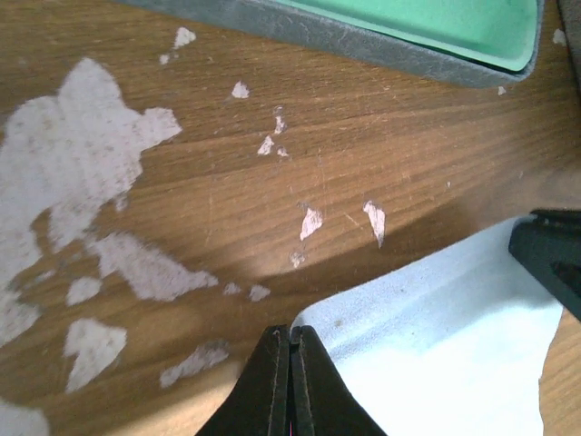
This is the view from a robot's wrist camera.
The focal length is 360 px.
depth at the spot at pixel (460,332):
12.9 centimeters.
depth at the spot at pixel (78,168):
8.1 centimeters.
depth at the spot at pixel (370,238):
11.6 centimeters.
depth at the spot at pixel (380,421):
12.3 centimeters.
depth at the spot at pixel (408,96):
11.5 centimeters.
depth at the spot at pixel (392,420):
12.5 centimeters.
